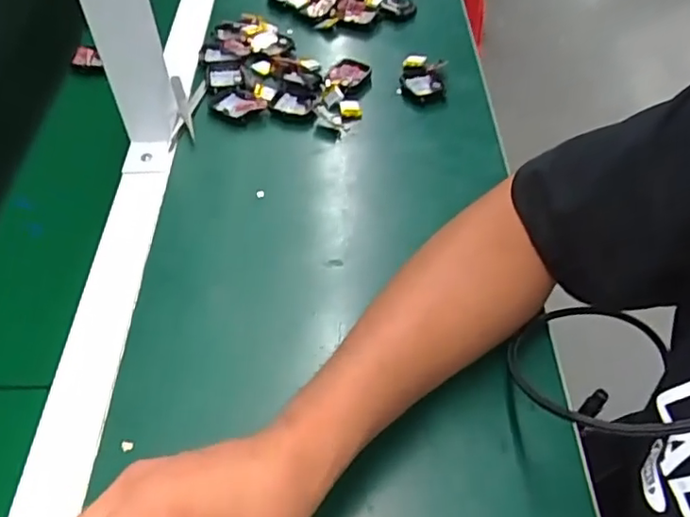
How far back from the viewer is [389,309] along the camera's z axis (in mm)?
361

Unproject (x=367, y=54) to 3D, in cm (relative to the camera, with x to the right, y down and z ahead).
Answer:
(2.3, -21.2, 62.8)

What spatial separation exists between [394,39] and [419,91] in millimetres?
92

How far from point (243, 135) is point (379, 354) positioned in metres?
0.295

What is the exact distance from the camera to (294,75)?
593mm

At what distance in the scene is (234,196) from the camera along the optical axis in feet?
1.658

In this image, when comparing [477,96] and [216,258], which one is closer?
[216,258]

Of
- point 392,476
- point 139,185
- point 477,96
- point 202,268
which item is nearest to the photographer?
point 392,476

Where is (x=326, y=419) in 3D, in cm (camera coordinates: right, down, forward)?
(-1.0, 8.2, 30.9)

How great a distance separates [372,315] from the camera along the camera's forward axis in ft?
1.182

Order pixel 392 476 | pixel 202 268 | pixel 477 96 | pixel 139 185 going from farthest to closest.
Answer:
1. pixel 477 96
2. pixel 139 185
3. pixel 202 268
4. pixel 392 476

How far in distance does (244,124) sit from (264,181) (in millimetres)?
78

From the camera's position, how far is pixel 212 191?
0.502 metres

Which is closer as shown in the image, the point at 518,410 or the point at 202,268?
the point at 518,410

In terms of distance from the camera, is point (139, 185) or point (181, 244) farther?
point (139, 185)

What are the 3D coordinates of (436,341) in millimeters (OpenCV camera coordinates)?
(54, 49, 355)

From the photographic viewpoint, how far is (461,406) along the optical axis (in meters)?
0.378

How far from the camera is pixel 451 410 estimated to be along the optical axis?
376mm

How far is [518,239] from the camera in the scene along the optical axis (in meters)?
0.376

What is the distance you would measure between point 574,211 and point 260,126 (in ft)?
1.028

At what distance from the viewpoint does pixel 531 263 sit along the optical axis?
380 mm

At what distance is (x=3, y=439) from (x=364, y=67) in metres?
0.443

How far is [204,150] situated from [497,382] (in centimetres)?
32.2
